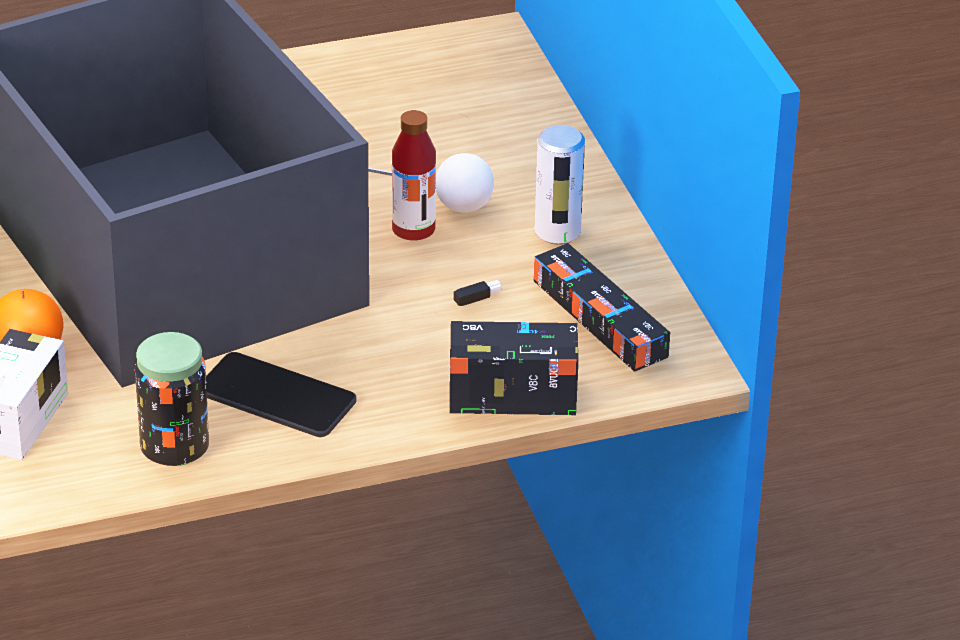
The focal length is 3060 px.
### Say the depth of the box at <513, 368>. Report lengths in metres. Answer in JSON.
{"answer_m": 3.22}

### Check if the can at <559, 184> is closer to camera than pixel <284, 34>. Answer in JSON.
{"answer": true}

### Give me the range from the camera to the ball at <464, 182>. Report lengths in metres. Answer in JSON.
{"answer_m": 3.49}

### what is the distance from camera to pixel <802, 488> minus the distance to pixel <327, 121>
Report lengths in metres. Answer in JSON.
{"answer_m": 0.98}

### I want the one farther from the camera, pixel <230, 74> or pixel <252, 0>. Answer in JSON.
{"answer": "pixel <252, 0>"}

### Tell me how far into the scene the bottle at <413, 179> sits, measured from the camera. Report lengths in metres. Answer in JSON.
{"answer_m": 3.44}

### the camera and pixel <72, 307> less than 1 m apart? Answer in JSON.
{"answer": false}

